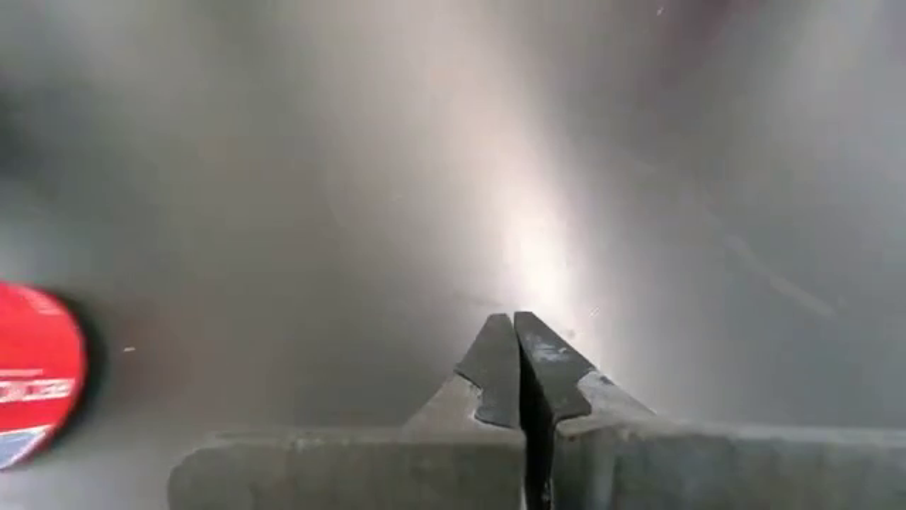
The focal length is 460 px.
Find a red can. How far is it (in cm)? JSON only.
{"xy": [27, 376], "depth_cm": 13.7}
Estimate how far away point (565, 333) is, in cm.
18.1
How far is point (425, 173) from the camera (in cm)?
19.3
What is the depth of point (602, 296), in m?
0.186
